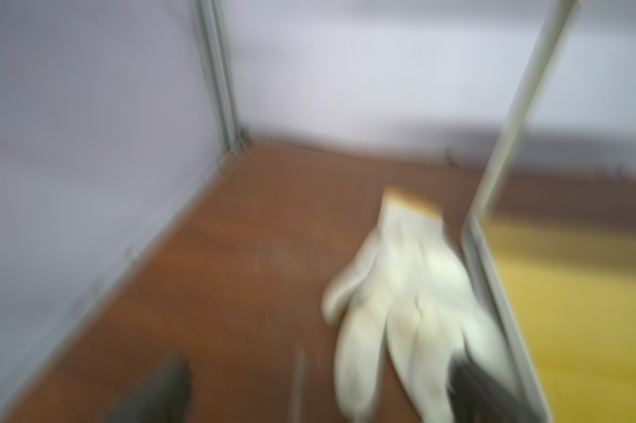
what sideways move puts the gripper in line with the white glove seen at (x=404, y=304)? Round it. The lateral shift required before the jaws line up with the white glove seen at (x=404, y=304) is 7 cm right.
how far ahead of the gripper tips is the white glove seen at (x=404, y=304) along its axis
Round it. Projected onto the approach axis, the distance from the fingertips to the white glove seen at (x=404, y=304) comes to 10 cm.
